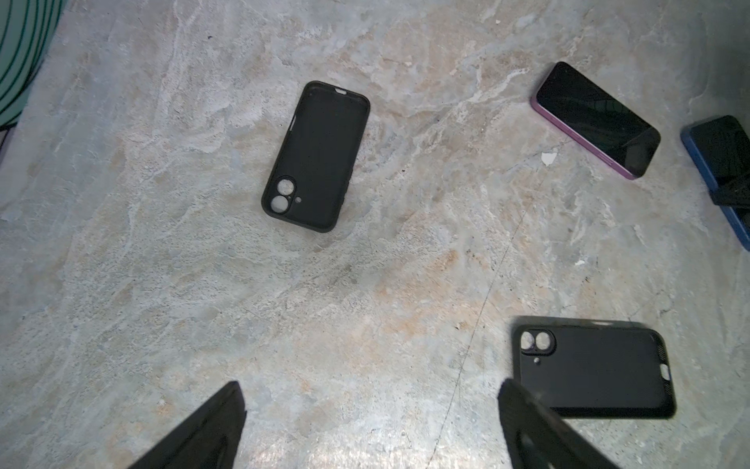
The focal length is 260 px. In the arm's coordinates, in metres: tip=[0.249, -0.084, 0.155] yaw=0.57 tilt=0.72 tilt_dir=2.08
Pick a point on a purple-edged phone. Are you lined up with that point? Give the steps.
Purple-edged phone: at (568, 100)
Where the gripper would land if it went straight down: (357, 345)
Error right in the picture ~ 0.241 m
Error up in the picture ~ 0.248 m
Picture right, in the arm's axes = (cos(yaw), sin(yaw)) = (cos(0.57), sin(0.57)) = (0.842, 0.540)
Picture up, in the arm's axes = (-sin(yaw), cos(yaw)) = (-0.540, 0.842)
Move = error right * picture right + error up * picture up = 0.241 * (0.842, 0.540) + 0.248 * (-0.540, 0.842) = (0.069, 0.339) m
Target = tip + move = (0.249, -0.084) + (0.069, 0.339) = (0.318, 0.255) m
Length of the move = sqrt(0.069**2 + 0.339**2) = 0.346 m
Lined up (within 0.02 m)? 0.346 >= 0.02, so no
